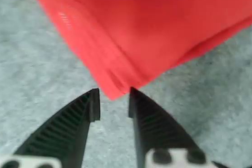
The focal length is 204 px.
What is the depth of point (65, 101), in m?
0.218
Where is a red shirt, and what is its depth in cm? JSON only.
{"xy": [148, 13], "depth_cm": 18.6}
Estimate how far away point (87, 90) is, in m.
0.214
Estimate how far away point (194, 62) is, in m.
0.203
